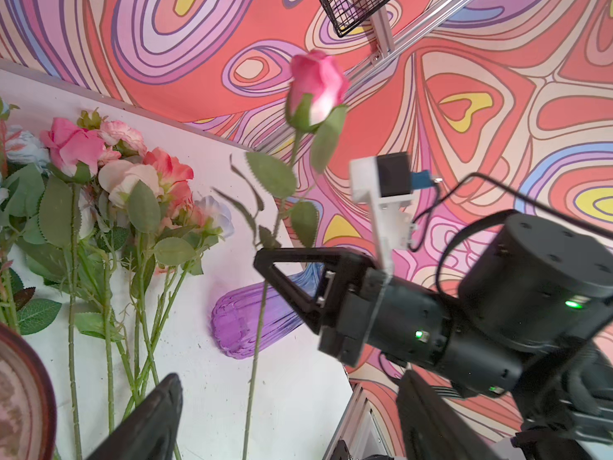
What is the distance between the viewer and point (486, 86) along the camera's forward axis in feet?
2.199

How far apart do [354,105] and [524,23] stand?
38.6 centimetres

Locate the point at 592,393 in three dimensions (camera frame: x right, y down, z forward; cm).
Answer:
(19.1, 10.2, 19.9)

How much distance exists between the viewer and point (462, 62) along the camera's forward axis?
689mm

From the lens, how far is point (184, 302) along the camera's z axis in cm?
42.6

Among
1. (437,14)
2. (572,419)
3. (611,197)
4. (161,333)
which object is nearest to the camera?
(572,419)

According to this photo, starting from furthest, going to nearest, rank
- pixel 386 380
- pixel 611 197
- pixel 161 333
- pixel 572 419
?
1. pixel 386 380
2. pixel 611 197
3. pixel 161 333
4. pixel 572 419

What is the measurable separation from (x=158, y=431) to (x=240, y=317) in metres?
0.360

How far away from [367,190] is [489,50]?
68.5cm

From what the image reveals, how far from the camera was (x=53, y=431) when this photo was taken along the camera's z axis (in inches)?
4.09

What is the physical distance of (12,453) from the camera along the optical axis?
9.7 cm

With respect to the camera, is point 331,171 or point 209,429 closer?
point 209,429

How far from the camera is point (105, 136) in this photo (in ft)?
1.224

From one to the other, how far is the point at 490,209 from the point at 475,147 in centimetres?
14.0

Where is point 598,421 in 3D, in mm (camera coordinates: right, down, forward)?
(188, 116, 193)

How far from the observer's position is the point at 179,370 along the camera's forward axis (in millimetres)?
375

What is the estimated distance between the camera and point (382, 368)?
0.789 m

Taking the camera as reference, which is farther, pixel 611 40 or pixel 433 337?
pixel 611 40

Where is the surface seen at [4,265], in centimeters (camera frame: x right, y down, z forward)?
(-27.7, 3.0, 23.6)

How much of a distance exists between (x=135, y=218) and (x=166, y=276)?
10.0cm

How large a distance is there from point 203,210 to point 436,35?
69.3cm

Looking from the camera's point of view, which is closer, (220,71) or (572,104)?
(220,71)

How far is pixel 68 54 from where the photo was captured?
1.304 ft
